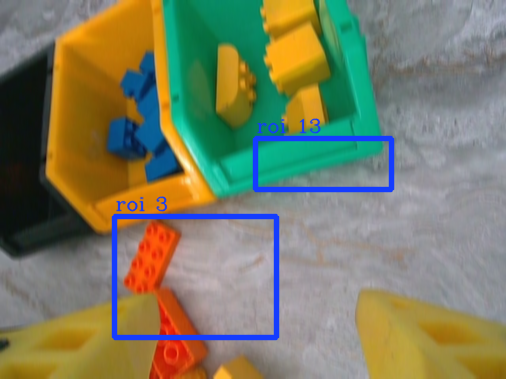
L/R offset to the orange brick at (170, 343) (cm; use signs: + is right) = -6
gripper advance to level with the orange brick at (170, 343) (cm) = 9
